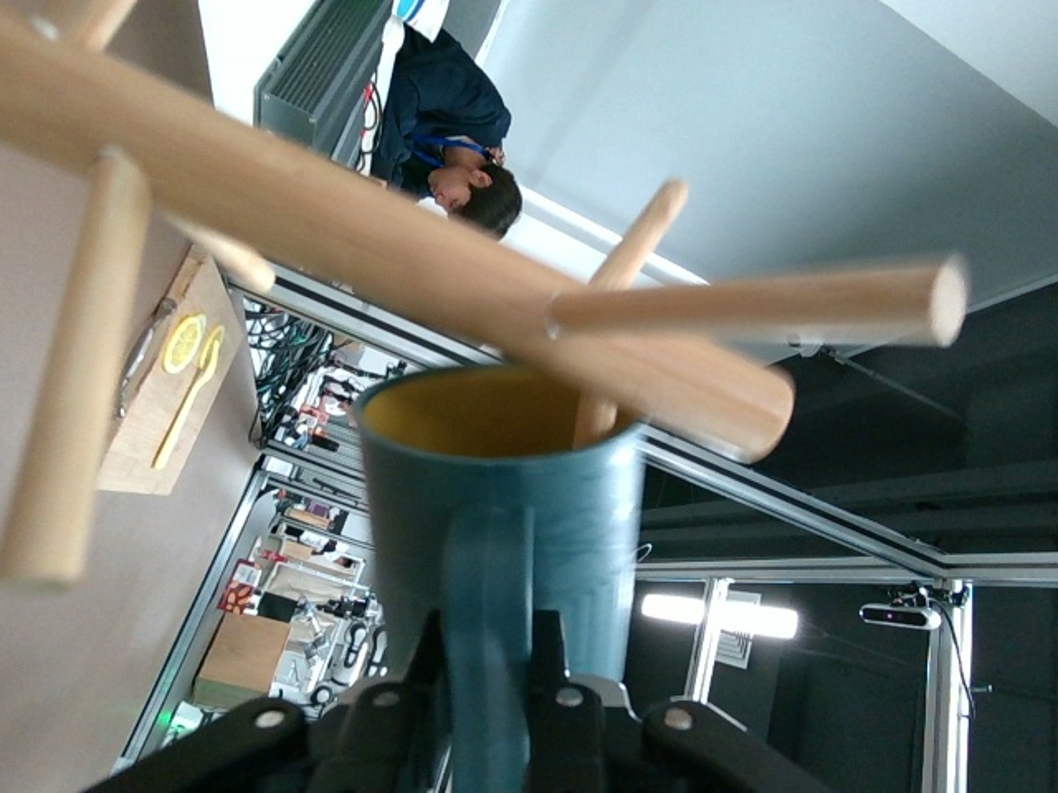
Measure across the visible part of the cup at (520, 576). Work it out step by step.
True span ≈ 6.3 cm
Edges: (376, 590), (634, 566)
Span in pixels = √((634 − 376)² + (590 − 566)²) = 259 px
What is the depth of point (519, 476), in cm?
13.1
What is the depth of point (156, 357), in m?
0.57
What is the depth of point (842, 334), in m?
0.11
